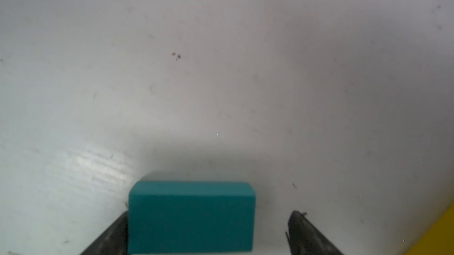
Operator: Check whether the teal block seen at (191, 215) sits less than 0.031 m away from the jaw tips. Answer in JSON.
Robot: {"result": true}
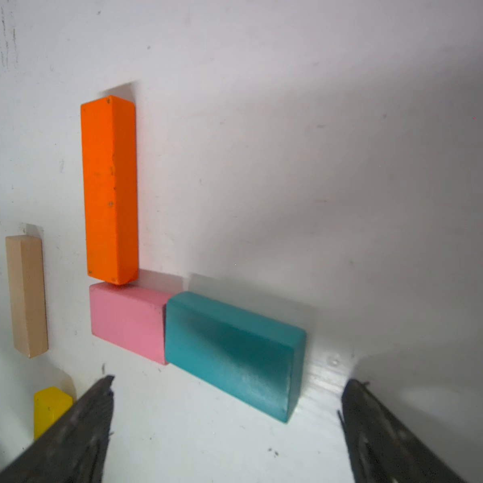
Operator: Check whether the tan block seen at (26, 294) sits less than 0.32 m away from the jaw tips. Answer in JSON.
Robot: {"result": true}
